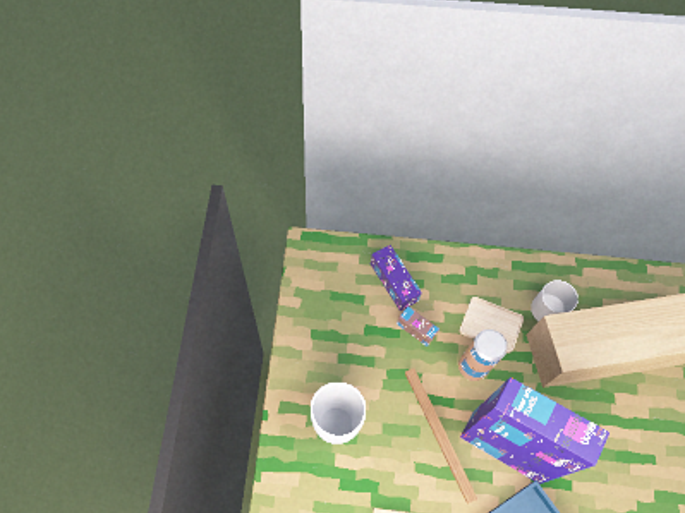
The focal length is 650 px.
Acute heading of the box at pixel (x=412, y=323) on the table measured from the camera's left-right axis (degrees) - 38°
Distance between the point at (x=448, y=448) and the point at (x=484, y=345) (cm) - 19 cm
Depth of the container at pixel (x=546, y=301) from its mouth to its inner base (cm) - 6 cm
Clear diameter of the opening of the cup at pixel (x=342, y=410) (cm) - 8 cm
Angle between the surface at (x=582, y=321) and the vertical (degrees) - 90°
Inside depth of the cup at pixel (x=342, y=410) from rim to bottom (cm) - 12 cm
